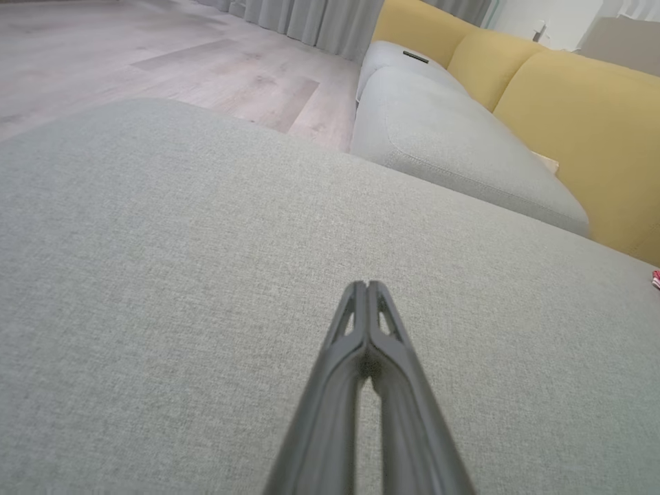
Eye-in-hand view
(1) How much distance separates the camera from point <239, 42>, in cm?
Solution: 251.7 centimeters
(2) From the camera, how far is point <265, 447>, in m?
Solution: 0.162 meters
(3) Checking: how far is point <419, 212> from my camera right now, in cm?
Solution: 36.9 centimeters
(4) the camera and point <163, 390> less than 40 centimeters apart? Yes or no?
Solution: yes
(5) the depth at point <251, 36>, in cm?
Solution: 287.0 centimeters
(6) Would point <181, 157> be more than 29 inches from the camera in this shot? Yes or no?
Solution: no
